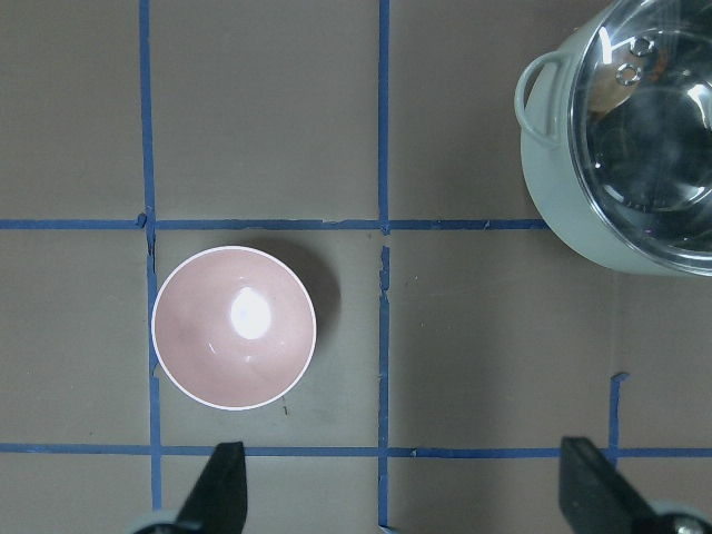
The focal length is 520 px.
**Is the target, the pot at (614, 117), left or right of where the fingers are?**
Right.

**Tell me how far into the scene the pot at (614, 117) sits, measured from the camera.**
About 18.5 inches.

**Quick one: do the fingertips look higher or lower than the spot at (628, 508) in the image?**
Higher.

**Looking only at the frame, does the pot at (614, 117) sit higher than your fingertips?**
Yes.

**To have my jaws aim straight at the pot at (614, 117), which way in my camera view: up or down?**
Up.

